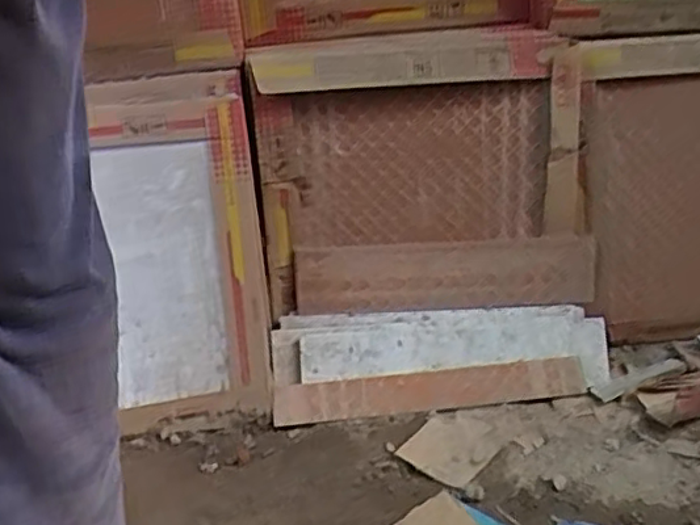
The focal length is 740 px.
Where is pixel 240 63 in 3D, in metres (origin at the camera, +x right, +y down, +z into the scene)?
(-0.184, -0.335, 1.251)

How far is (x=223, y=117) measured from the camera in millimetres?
1183

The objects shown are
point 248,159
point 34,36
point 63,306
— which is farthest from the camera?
point 248,159

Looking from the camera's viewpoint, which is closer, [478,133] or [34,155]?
[34,155]

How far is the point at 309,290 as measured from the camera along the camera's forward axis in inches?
50.60

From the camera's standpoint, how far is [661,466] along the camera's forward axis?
110.9 centimetres

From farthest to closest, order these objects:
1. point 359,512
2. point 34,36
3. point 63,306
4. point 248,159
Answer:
point 248,159 → point 359,512 → point 63,306 → point 34,36

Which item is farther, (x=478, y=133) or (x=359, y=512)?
(x=478, y=133)

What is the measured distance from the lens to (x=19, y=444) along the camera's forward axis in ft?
1.236

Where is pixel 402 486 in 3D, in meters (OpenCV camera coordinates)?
(0.078, 0.332, 1.101)

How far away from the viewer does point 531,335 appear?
1.308 m

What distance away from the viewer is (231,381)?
1210 millimetres

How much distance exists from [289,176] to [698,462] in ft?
2.544

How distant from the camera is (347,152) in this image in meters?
1.270

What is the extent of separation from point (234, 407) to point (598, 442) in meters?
0.577

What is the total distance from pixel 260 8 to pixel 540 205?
62.5cm

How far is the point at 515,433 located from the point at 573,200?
45.7 cm

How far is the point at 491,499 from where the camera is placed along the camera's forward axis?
1070 mm

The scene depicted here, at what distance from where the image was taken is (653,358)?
1351 millimetres

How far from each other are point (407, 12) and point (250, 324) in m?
0.651

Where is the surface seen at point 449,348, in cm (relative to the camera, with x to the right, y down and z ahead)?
(17.3, 14.9, 128.5)

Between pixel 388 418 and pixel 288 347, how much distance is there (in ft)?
0.675
